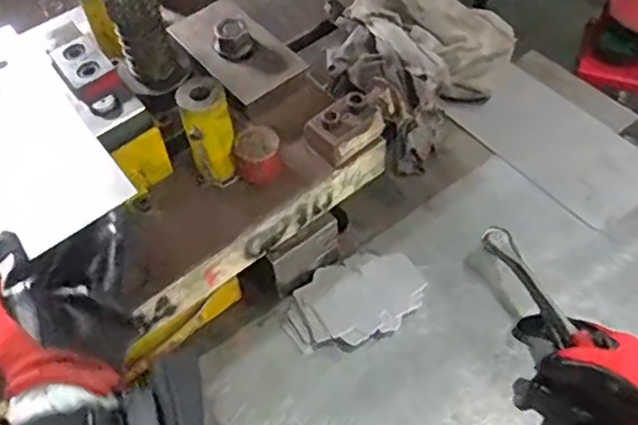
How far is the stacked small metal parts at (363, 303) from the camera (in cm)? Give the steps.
Edge pixels: (283, 328), (421, 273)
Actual size ≈ 14.4 cm
Apparent size = √((421 − 283)² + (328 − 273)²) = 149 px
Focal length ≈ 630 px
Depth = focal length × actual size / apparent size = 630 × 14.4 / 149 = 60.9 cm
